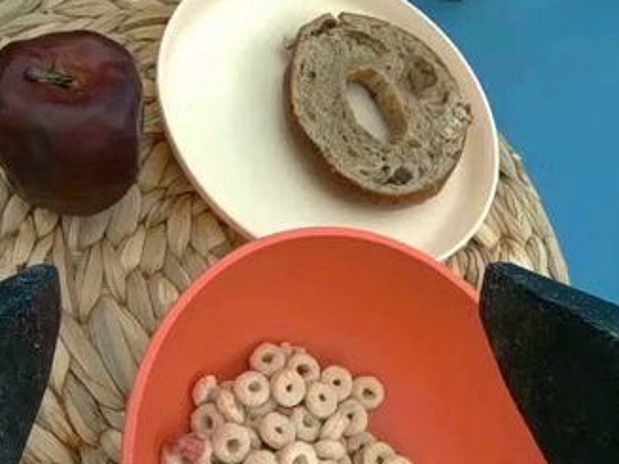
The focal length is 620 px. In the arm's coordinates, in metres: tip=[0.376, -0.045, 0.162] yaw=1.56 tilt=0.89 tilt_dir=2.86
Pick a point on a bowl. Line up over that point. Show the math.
Bowl: pixel (377, 267)
Spot straight below the gripper: (161, 392)
Error right in the picture ≈ 0.076 m
Error up in the picture ≈ 0.046 m
Picture right, in the arm's axes = (cos(yaw), sin(yaw)) = (cos(1.56), sin(1.56)) = (0.011, 1.000)
Picture up, in the arm's axes = (-sin(yaw), cos(yaw)) = (-1.000, 0.011)
Move = error right * picture right + error up * picture up = 0.076 * (0.011, 1.000) + 0.046 * (-1.000, 0.011) = (-0.045, 0.077) m
Target = tip + move = (0.376, -0.045) + (-0.045, 0.077) = (0.331, 0.032) m
Distance to move = sqrt((-0.045)^2 + 0.077^2) = 0.089 m
Lined up before moving (within 0.02 m)? 0.089 >= 0.02, so no
